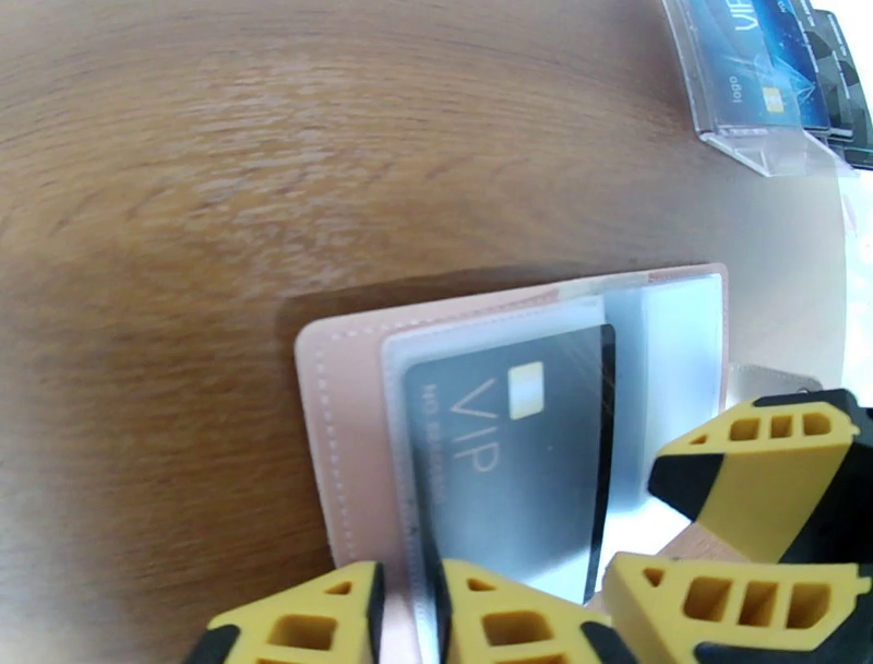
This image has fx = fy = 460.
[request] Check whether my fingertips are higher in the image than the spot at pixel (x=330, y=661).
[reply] Yes.
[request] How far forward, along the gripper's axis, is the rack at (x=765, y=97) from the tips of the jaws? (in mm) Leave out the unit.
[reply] 88
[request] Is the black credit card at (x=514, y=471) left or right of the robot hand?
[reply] right
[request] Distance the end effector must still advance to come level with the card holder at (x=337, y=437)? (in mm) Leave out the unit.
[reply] 7
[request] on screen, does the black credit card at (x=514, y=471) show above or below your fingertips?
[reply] Above.
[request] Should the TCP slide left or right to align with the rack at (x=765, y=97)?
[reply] right
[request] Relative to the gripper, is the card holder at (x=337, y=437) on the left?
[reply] Yes.
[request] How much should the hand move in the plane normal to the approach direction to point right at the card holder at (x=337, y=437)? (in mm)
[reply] 17 left / 32 up
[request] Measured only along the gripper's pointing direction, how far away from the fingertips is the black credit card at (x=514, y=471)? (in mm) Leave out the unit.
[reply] 17
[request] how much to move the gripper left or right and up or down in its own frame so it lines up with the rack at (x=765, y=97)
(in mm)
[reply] 135 right / 117 up
